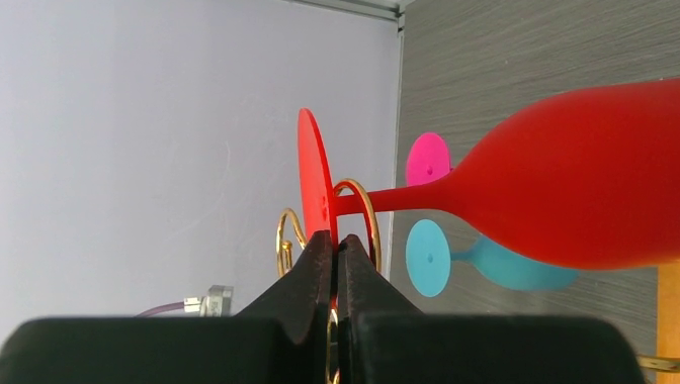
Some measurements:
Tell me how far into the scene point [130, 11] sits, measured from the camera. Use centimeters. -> ~70.4 cm
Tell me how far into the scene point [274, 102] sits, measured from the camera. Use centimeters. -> ~80.7 cm
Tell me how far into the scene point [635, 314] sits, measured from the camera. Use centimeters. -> ~39.9 cm
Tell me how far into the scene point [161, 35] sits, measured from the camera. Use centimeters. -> ~72.5 cm
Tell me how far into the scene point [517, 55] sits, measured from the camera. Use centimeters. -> ~54.0 cm
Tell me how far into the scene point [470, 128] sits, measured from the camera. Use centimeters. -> ~62.2 cm
